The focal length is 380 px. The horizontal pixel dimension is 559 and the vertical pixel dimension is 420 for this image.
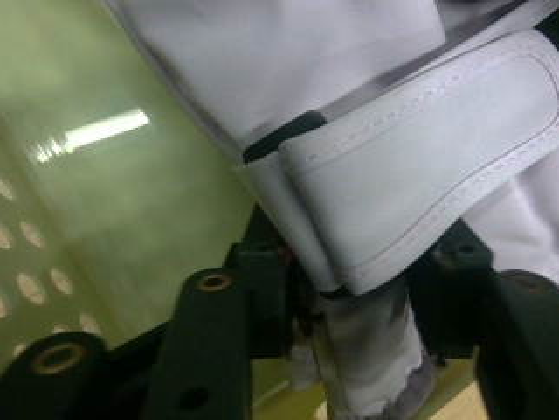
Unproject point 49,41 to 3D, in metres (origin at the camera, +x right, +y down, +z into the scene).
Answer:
(-0.089, -0.066, 0.156)

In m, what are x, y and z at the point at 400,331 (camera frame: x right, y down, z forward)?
(0.029, 0.029, 0.087)

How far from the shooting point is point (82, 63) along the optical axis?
15.8 cm

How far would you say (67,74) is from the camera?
15.7 cm

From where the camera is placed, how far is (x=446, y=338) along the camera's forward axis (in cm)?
7.3

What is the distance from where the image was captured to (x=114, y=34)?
16.0 centimetres

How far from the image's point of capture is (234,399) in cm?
5.0

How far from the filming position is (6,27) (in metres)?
0.152

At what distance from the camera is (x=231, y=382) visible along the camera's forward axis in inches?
2.09

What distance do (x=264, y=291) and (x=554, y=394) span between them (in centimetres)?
4.9

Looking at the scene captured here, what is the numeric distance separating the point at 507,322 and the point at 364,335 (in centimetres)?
3.4

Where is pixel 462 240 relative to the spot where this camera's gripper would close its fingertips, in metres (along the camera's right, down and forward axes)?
(0.018, -0.001, -0.038)

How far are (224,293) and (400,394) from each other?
0.052 metres

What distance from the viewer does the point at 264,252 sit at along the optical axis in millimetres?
75

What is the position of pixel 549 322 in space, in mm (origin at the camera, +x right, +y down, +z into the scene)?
(43, 18, 57)

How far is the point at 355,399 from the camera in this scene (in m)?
0.088

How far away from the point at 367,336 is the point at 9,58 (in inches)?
6.45

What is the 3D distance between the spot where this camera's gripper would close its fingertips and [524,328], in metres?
0.060
